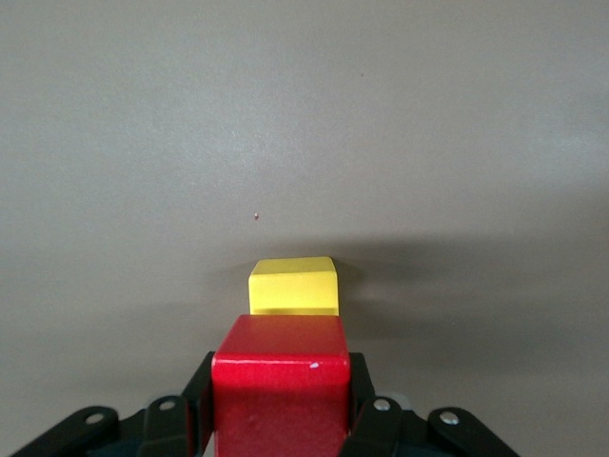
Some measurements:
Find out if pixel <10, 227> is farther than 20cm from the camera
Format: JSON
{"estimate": true}
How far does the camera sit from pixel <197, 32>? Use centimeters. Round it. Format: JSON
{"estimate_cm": 23}
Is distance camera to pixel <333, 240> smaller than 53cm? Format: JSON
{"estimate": true}
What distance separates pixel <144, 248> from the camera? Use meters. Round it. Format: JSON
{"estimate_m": 0.25}
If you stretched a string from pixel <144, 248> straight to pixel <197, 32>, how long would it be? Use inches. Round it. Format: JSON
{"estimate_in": 6}
